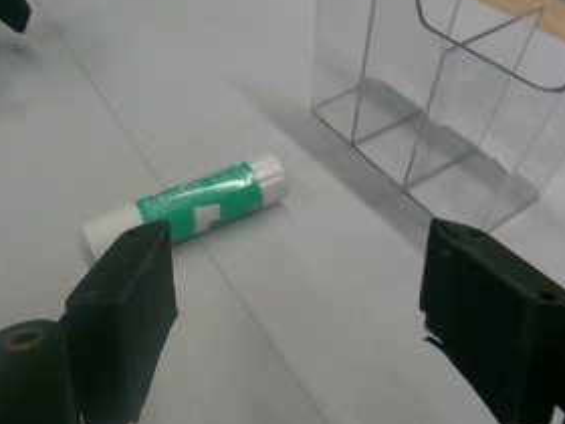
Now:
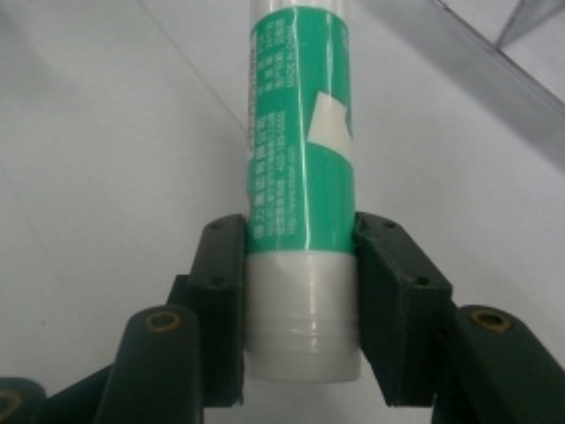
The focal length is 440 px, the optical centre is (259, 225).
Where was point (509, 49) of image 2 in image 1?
[361, 146]
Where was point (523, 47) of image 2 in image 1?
[372, 146]
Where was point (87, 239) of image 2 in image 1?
[30, 257]
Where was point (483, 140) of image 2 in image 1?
[336, 202]
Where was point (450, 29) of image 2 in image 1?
[323, 133]
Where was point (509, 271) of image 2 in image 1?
[344, 290]
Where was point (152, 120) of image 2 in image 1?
[98, 180]
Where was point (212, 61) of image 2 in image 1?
[151, 145]
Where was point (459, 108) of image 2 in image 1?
[322, 181]
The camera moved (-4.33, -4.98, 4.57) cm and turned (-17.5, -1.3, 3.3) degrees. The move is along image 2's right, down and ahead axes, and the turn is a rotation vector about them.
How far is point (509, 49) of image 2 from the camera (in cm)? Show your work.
Same point in image 1: (361, 146)
Lens distortion: small
Without the rotation = (361, 146) rotated by (17.5, 1.3, -3.3) degrees = (374, -14)
Parallax in x = 374 - 509 = -135 px
Pixels from centre = 374 - 259 = 115 px
Depth = (focal length * move right - pixels from centre * move ahead) / parallax = (440 * (-4.33) - 115 * 4.57) / (-135) = (-1905.2 - 525.55) / (-135) = -2430.75 / (-135) = 18.0 cm
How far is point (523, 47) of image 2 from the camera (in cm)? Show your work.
Same point in image 1: (372, 146)
Lens distortion: small
Without the rotation = (372, 146) rotated by (17.5, 1.3, -3.3) degrees = (387, -15)
Parallax in x = 387 - 523 = -136 px
Pixels from centre = 387 - 259 = 128 px
Depth = (focal length * move right - pixels from centre * move ahead) / parallax = (440 * (-4.33) - 128 * 4.57) / (-136) = (-1905.2 - 584.96) / (-136) = -2490.16 / (-136) = 18.3 cm
